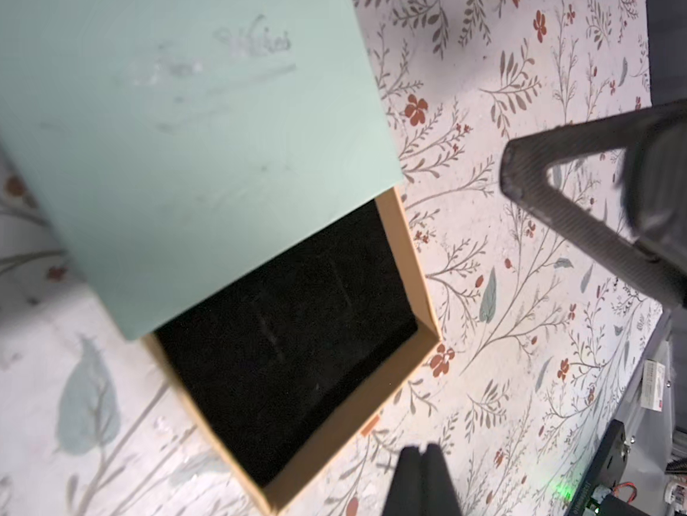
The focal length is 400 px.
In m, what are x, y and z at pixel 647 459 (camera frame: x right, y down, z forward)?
(0.424, 0.264, 0.496)

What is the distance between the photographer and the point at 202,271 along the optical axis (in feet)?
0.35

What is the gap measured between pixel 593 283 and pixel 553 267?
0.08 m

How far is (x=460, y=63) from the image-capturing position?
0.20 metres

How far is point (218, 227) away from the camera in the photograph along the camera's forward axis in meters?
0.11

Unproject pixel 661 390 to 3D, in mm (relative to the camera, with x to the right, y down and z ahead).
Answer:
(404, 159, 445)

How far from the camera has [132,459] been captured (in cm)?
13.9

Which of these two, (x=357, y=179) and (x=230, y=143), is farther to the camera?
(x=357, y=179)

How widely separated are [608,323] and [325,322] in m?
0.34

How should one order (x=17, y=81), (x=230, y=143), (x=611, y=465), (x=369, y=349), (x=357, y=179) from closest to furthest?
(x=17, y=81), (x=230, y=143), (x=357, y=179), (x=369, y=349), (x=611, y=465)

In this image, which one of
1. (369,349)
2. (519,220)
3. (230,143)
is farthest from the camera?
(519,220)

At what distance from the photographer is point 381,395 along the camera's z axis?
158 mm

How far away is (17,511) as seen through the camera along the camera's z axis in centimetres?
12.5

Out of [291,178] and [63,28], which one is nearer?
[63,28]

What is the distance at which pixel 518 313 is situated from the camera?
0.845ft

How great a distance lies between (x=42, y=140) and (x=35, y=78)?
0.01 metres

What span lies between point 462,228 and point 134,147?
163mm

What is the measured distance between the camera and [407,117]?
18.1cm

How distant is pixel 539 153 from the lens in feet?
0.33

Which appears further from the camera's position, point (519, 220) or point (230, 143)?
point (519, 220)

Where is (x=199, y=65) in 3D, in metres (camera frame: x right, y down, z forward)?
(-0.032, -0.042, 0.099)

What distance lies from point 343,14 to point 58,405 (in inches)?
5.10

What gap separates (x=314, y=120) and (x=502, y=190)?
0.188ft
